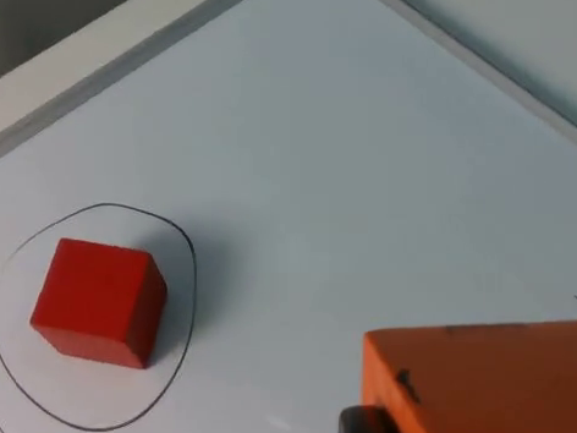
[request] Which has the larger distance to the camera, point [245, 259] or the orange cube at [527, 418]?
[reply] point [245, 259]
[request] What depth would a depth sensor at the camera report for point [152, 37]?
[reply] 53.2 cm
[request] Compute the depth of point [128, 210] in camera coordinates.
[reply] 45.7 cm
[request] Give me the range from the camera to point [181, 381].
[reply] 40.0 cm
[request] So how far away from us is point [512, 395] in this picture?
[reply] 10.5 cm
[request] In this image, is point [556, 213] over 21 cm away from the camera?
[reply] yep
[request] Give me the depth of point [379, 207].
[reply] 45.1 cm
